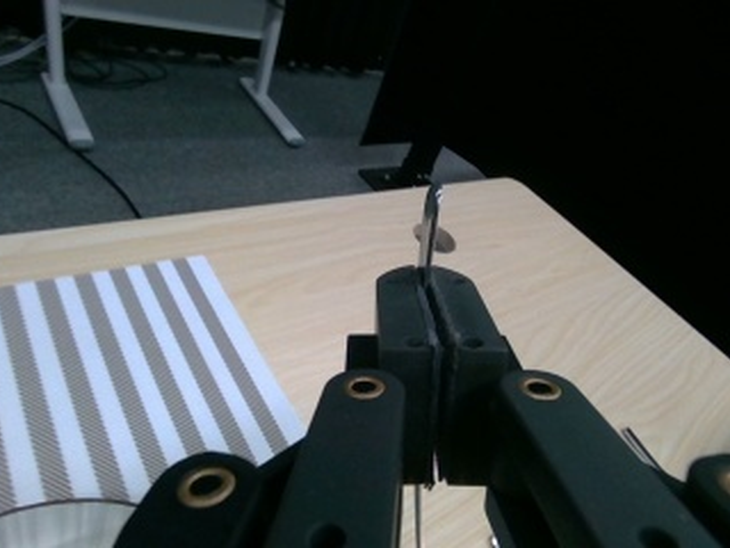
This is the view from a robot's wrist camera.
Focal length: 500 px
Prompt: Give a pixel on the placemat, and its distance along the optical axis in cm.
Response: (39, 368), 29.6 cm

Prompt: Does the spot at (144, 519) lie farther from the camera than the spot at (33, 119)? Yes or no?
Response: No

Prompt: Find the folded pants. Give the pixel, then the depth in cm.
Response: I can't spot any folded pants.

